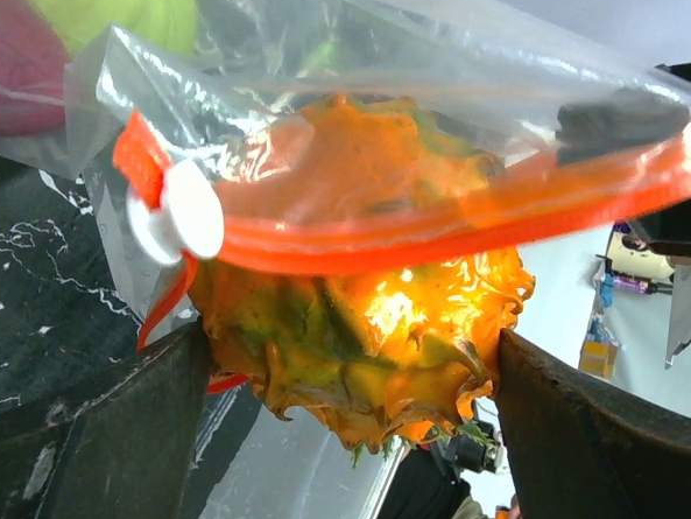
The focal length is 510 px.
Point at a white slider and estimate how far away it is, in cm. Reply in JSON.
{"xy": [177, 228], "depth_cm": 7.7}
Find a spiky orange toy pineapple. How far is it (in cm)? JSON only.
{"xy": [366, 349], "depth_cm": 10.0}
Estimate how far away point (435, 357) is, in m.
0.109
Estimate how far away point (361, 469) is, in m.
0.729
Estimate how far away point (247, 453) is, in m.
0.470
